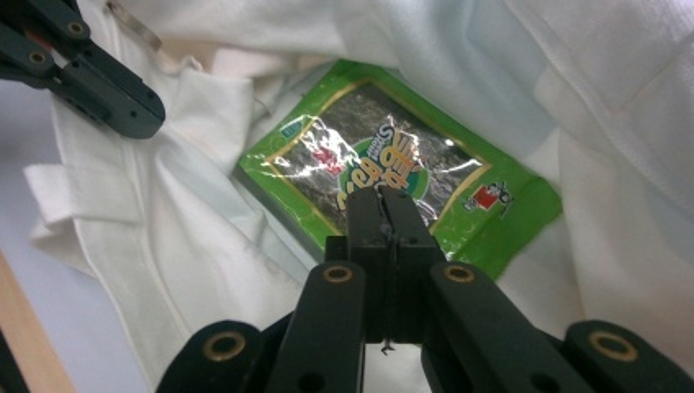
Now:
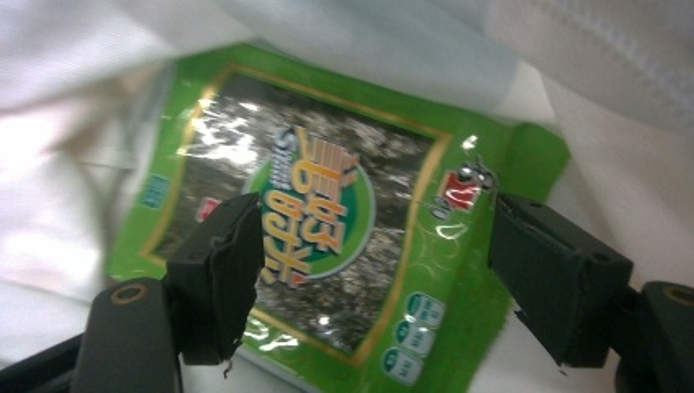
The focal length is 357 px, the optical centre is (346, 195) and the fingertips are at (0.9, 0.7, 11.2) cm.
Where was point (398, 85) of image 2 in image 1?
[470, 123]
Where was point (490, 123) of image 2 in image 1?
[518, 168]
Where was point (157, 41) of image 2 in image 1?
[341, 45]
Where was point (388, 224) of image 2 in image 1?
[432, 201]
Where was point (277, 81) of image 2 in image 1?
[394, 96]
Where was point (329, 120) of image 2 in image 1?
[417, 130]
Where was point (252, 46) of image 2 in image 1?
[386, 71]
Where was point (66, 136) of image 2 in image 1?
[261, 74]
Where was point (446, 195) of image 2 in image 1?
[475, 197]
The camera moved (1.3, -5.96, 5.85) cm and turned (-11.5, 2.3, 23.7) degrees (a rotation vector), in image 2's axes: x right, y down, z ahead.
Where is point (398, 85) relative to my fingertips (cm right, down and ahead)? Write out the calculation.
Same point in image 1: (470, 123)
Lens distortion: small
With the camera's turn undone = (470, 123) rotated by (11.5, -2.3, -23.7) degrees = (406, 2)
Parallax in y = 2 - 85 = -83 px
Pixels from centre = 2 - 195 = -193 px
Depth = (focal length * move down - pixels from centre * move ahead) / parallax = (357 * (-5.96) - (-193) * 5.85) / (-83) = (-2127.72 - (-1129.05)) / (-83) = -998.67 / (-83) = 12.0 cm
Right of the camera = (x - centre x) * depth / focal length = (398 - 346) * 12.0 / 357 = 1.7 cm
Down from the camera = (y - centre y) * depth / focal length = (85 - 195) * 12.0 / 357 = -3.7 cm
From the fingertips = (right, down, depth) - fingertips = (1.7, -3.7, 12.0) - (0.9, 0.7, 11.2) = (0.8, -4.4, 0.8) cm
Is that point where the fingertips would close? no
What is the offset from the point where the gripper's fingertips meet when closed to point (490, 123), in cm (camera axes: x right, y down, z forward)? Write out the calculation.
Same point in image 1: (518, 168)
Lens distortion: small
With the camera's turn undone = (518, 168) rotated by (11.5, -2.3, -23.7) degrees = (469, 29)
Parallax in y = 29 - 123 = -94 px
Pixels from centre = 29 - 195 = -166 px
Depth = (focal length * move down - pixels from centre * move ahead) / parallax = (357 * (-5.96) - (-166) * 5.85) / (-94) = (-2127.72 - (-971.1)) / (-94) = -1156.62 / (-94) = 12.3 cm
Right of the camera = (x - centre x) * depth / focal length = (490 - 346) * 12.3 / 357 = 5.0 cm
Down from the camera = (y - centre y) * depth / focal length = (123 - 195) * 12.3 / 357 = -2.5 cm
From the fingertips = (right, down, depth) - fingertips = (5.0, -2.5, 12.3) - (0.9, 0.7, 11.2) = (4.1, -3.2, 1.1) cm
Is that point where the fingertips would close? no
